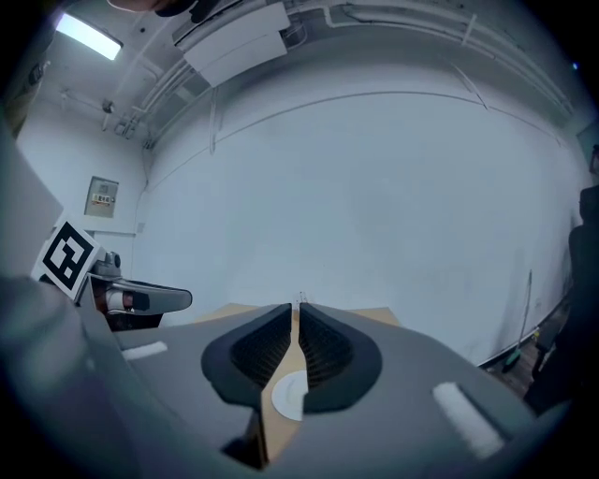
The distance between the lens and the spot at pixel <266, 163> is 89.4 cm.
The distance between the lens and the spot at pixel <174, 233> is 115.5 cm.
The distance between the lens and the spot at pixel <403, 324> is 58.5 cm.
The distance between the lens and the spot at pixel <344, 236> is 71.9 cm.
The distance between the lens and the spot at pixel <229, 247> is 92.1 cm.
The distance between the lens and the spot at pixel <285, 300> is 78.1 cm.
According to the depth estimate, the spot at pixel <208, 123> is 118.2 cm from the camera.
